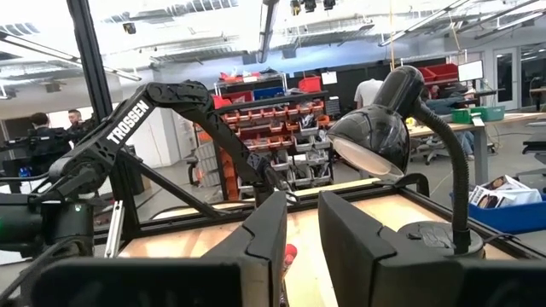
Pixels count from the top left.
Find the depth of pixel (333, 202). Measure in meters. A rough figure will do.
0.09
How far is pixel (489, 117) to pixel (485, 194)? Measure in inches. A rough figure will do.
27
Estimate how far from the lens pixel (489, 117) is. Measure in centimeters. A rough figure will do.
227
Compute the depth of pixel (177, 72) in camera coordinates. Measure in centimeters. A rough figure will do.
490
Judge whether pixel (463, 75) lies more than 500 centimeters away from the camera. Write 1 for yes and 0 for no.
0
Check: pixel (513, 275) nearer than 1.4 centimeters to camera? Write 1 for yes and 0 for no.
0
